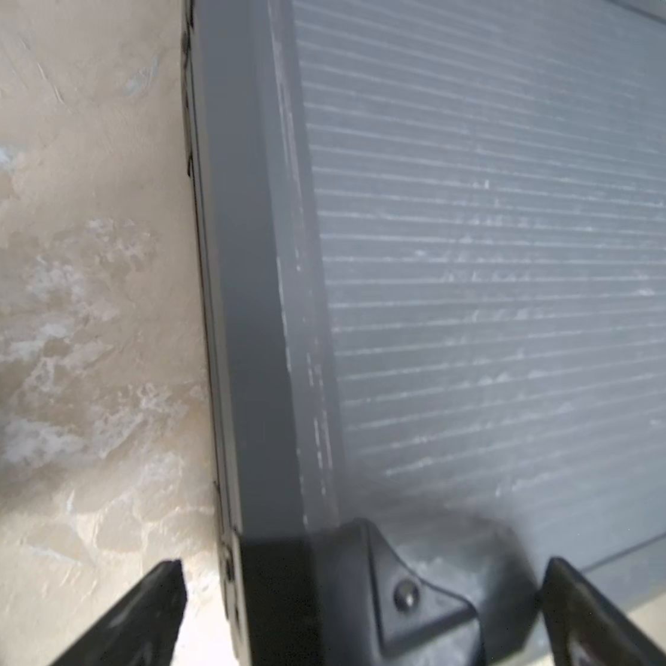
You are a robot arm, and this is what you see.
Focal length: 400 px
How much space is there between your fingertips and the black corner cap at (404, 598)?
23 mm
